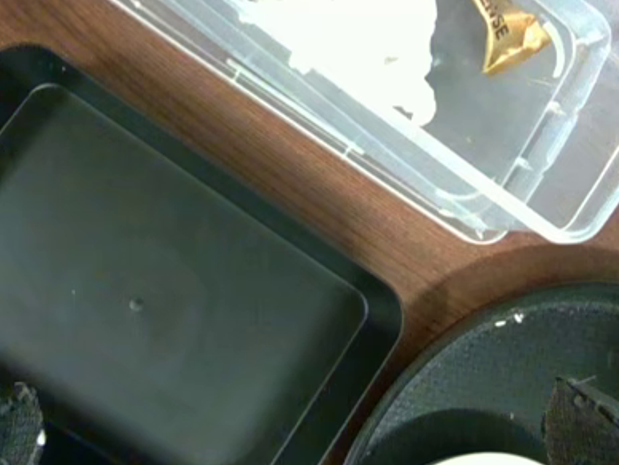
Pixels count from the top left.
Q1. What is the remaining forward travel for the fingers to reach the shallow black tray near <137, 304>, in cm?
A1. 18.9

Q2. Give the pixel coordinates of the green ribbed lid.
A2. No green ribbed lid in this image

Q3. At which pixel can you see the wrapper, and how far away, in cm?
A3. <493, 15>, 32.8 cm

